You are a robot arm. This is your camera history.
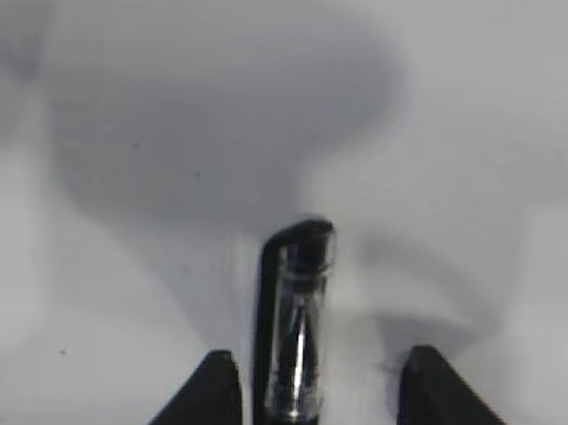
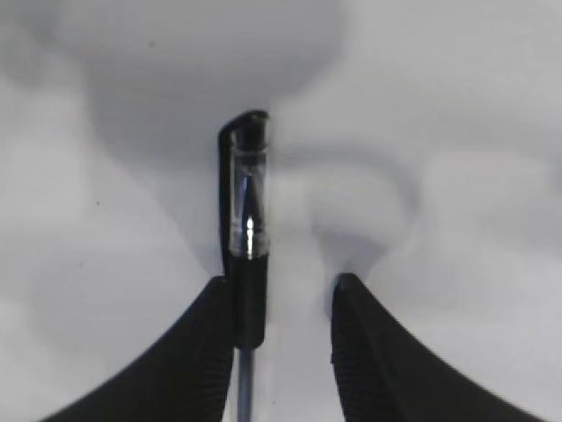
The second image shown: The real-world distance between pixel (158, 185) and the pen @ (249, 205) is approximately 1.1 inches.
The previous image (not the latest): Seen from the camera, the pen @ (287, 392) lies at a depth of 4.7 inches.
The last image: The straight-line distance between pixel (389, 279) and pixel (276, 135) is 1.8 inches.
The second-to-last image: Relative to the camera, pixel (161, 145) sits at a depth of 4.9 inches.
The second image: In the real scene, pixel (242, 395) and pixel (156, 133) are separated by 3.4 inches, point to point.
